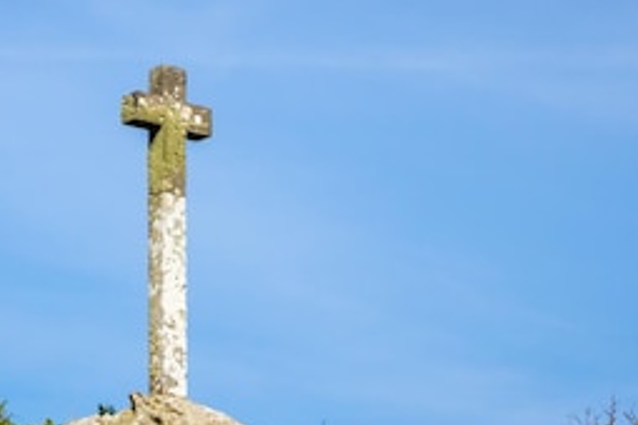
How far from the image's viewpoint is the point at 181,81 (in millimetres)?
15870

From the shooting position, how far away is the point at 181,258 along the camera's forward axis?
1503 cm

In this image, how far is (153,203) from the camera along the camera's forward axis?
15.2 metres

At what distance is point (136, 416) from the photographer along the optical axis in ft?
44.1

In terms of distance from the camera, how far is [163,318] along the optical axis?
14.7m

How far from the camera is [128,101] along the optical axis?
15502 mm

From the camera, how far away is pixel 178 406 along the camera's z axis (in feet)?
44.8
